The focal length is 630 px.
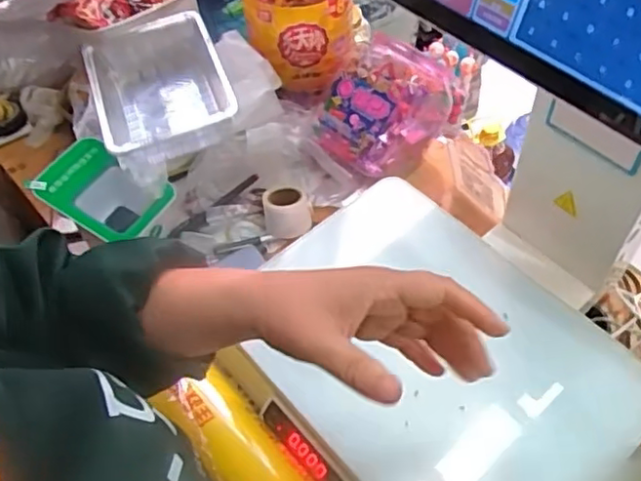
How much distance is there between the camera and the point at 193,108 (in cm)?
81.3

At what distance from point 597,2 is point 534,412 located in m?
0.334

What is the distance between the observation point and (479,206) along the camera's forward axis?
786 mm

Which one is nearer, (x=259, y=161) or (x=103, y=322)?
(x=103, y=322)

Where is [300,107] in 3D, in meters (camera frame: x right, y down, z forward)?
(-0.027, -0.182, 0.862)

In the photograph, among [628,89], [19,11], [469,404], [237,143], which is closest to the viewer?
[628,89]

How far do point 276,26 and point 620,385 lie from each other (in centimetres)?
56.5

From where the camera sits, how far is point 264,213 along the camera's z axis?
76.1 cm

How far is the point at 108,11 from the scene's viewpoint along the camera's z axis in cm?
84.4

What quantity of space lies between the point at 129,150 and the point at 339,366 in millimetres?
465

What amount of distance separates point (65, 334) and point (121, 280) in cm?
5.1

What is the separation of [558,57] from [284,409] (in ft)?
1.226

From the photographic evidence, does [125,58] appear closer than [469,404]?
No

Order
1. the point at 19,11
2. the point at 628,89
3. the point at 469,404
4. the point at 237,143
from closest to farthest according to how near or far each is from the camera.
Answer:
the point at 628,89, the point at 469,404, the point at 237,143, the point at 19,11

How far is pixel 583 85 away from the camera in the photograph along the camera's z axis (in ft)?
1.324

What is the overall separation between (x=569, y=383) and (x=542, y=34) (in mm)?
304

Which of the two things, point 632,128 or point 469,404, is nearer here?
point 632,128

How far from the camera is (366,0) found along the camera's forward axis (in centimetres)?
148.7

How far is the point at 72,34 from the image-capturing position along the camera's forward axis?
0.886 m

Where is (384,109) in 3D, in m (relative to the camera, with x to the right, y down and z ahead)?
(0.078, -0.158, 0.756)

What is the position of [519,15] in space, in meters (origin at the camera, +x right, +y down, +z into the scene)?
(0.135, -0.153, 0.421)

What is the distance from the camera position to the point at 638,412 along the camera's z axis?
0.525m

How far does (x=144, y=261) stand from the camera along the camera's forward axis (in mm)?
403
